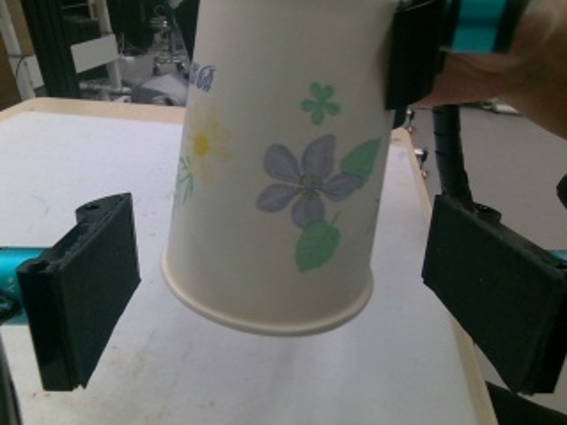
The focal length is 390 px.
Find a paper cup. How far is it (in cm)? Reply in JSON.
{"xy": [289, 121], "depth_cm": 8.3}
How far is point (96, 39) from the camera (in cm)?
230.3
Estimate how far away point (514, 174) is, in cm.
160.4
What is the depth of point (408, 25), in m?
0.08
